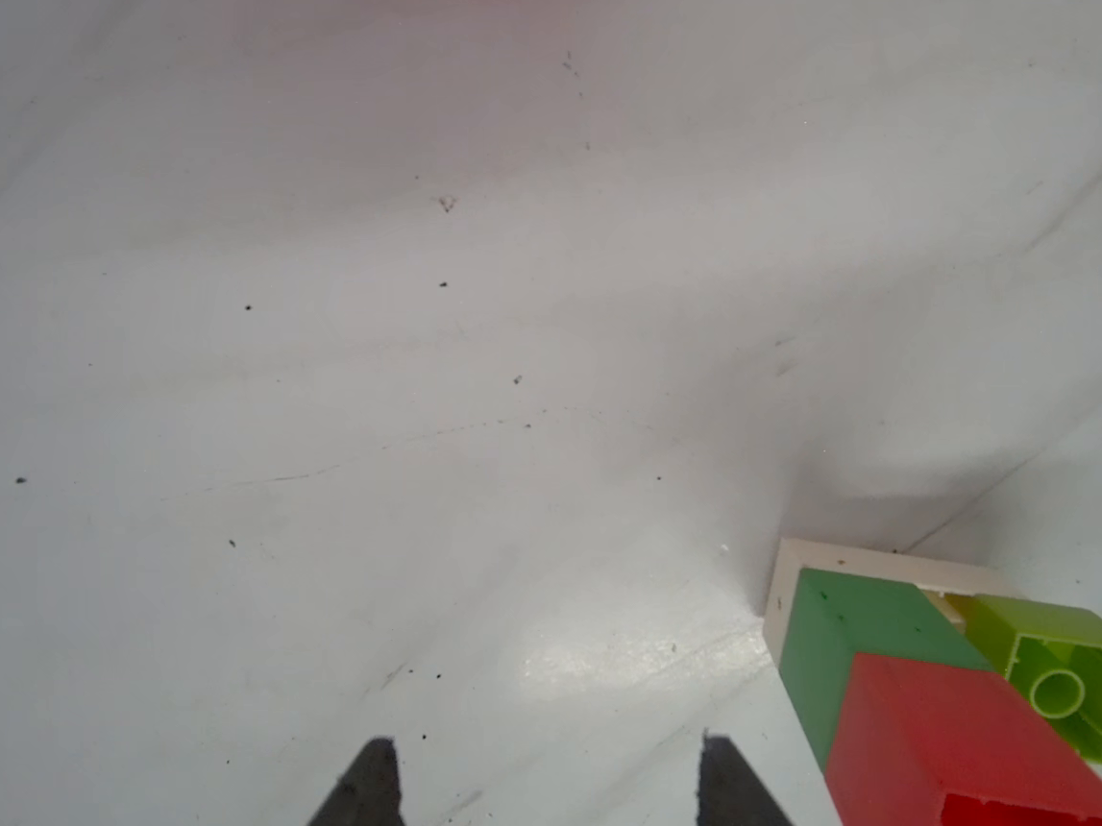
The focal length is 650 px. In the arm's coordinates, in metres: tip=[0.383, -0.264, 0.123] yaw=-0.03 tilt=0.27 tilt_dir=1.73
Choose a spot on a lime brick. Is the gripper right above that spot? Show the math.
Lime brick: at (1066, 678)
Spot straight below the gripper: (570, 510)
Error right in the picture ≈ 0.126 m
Error up in the picture ≈ -0.026 m
Picture right, in the arm's axes = (cos(yaw), sin(yaw)) = (cos(-0.03), sin(-0.03)) = (1.000, -0.030)
Picture up, in the arm's axes = (-sin(yaw), cos(yaw)) = (0.030, 1.000)
Move = error right × picture right + error up × picture up = 0.126 × (1.000, -0.030) + (-0.026) × (0.030, 1.000) = (0.125, -0.030) m
Goal = tip + move = (0.383, -0.264) + (0.125, -0.030) = (0.508, -0.294) m
Distance to move = √(0.125² + (-0.030)²) = 0.129 m
Lined up (within 0.02 m)? 0.129 ≥ 0.02, so no
